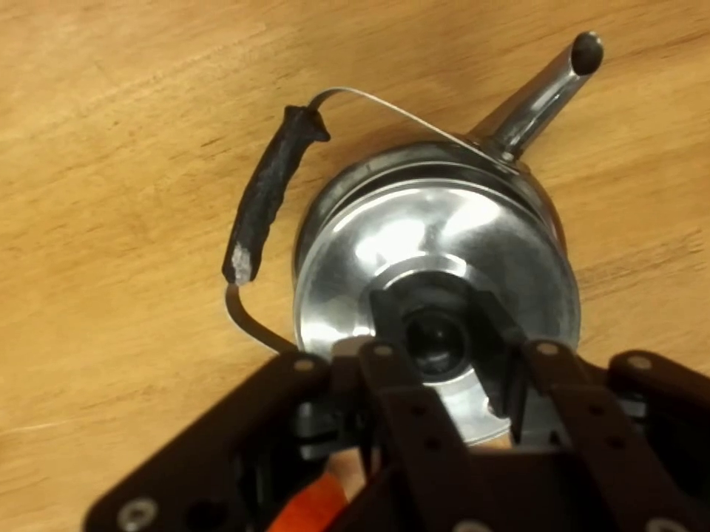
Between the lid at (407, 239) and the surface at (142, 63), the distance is 168 mm.
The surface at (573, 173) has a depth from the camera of 264 mm.
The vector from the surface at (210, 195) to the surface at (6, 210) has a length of 110 mm.
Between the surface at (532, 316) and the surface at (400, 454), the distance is 107 mm.
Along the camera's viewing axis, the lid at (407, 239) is 177 mm out.
